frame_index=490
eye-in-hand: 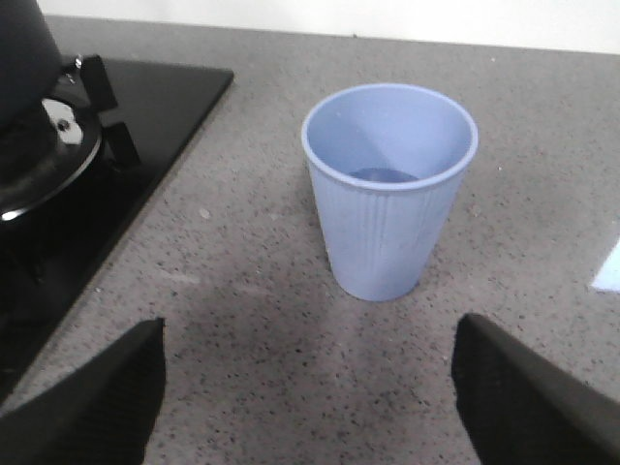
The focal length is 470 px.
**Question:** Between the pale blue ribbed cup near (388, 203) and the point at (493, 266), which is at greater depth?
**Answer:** point at (493, 266)

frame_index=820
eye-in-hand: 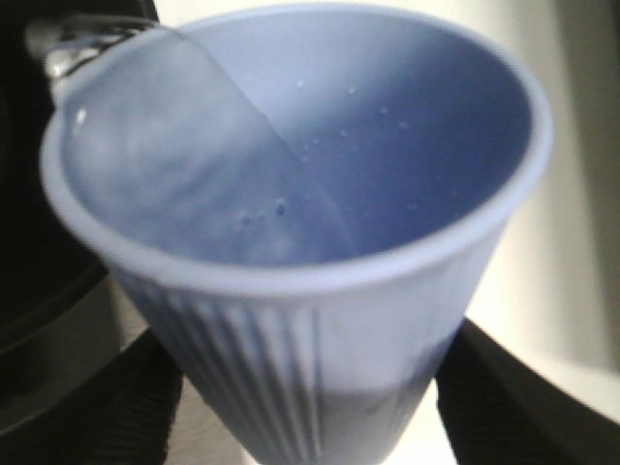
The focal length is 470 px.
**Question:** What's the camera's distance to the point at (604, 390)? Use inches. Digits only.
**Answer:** 12.4

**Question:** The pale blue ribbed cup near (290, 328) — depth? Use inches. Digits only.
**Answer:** 2.5

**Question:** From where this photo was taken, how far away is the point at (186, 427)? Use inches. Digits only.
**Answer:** 2.8

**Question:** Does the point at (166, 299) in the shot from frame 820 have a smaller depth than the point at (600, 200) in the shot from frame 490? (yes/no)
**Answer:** Yes

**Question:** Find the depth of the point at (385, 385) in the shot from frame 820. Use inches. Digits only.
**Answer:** 3.3

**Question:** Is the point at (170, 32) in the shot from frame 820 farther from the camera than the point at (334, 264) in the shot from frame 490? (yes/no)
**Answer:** No

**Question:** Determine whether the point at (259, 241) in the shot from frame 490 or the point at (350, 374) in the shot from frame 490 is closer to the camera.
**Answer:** point at (350, 374) in the shot from frame 490

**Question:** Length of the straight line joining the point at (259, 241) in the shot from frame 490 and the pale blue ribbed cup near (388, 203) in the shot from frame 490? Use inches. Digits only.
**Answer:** 5.4

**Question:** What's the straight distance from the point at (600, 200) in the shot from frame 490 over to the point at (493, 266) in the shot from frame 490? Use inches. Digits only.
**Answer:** 4.1

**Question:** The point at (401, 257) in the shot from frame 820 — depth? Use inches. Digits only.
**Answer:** 2.3

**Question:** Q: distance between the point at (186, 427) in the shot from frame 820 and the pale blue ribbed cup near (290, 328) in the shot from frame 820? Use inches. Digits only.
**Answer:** 1.0

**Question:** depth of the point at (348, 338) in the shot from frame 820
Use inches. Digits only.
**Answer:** 2.6

